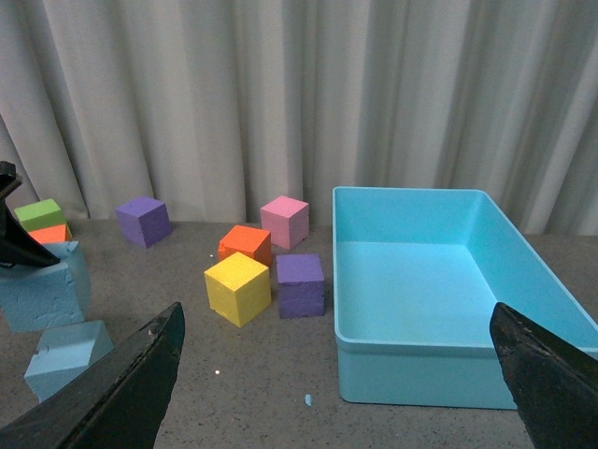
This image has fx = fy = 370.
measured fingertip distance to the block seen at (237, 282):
0.367 m.
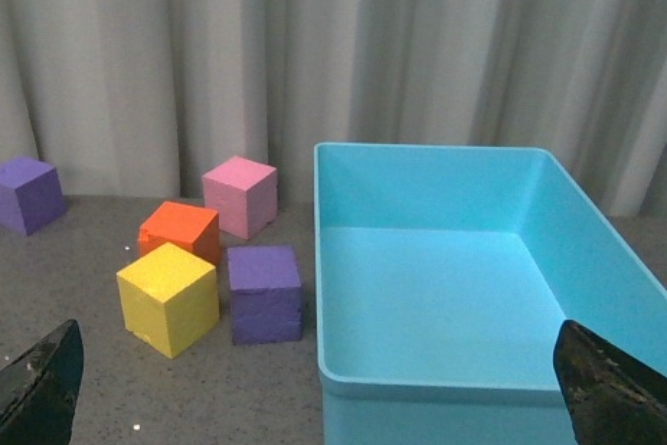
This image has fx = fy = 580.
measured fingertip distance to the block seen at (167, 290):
0.367 m.
